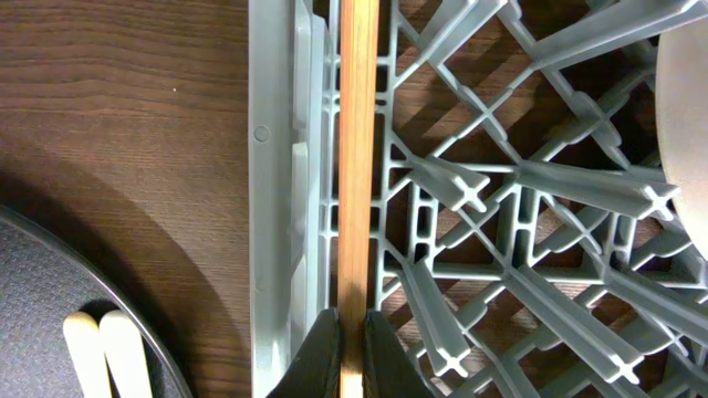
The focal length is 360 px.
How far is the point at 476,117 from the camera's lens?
0.166m

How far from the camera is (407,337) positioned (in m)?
0.209

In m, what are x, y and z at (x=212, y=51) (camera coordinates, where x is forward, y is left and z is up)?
(0.185, 0.072, 0.076)

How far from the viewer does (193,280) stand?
205 mm

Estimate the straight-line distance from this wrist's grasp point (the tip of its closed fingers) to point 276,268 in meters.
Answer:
0.026

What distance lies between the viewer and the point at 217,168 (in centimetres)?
19.5

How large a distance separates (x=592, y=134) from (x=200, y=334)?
23.6 cm

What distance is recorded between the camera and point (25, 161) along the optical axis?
0.643 ft

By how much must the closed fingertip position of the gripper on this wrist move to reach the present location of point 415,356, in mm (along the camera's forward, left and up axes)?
(102, -36, -53)

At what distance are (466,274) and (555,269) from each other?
0.054 metres

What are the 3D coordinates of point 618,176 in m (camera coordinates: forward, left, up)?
(0.112, -0.085, 0.007)

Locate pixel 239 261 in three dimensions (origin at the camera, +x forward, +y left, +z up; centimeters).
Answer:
(20.3, 6.3, -3.6)

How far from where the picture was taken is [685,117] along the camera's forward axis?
0.108 m

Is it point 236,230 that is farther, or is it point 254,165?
point 236,230

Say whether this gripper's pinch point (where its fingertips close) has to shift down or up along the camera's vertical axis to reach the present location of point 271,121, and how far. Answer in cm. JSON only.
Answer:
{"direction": "up", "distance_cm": 5.4}

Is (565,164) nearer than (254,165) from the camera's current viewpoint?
No

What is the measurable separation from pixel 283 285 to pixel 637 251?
0.189 m

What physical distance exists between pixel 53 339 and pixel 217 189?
5.37 inches

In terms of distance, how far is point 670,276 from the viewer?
189 mm

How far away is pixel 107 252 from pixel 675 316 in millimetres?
279

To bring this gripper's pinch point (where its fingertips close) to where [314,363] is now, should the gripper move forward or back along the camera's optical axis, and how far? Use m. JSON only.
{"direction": "back", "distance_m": 0.030}

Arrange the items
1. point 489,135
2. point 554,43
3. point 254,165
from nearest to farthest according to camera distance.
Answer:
point 254,165, point 554,43, point 489,135

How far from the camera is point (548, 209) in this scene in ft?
0.636

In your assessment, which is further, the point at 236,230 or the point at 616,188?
the point at 236,230

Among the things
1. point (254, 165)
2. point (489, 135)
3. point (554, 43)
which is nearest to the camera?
point (254, 165)

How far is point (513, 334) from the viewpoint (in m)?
0.207
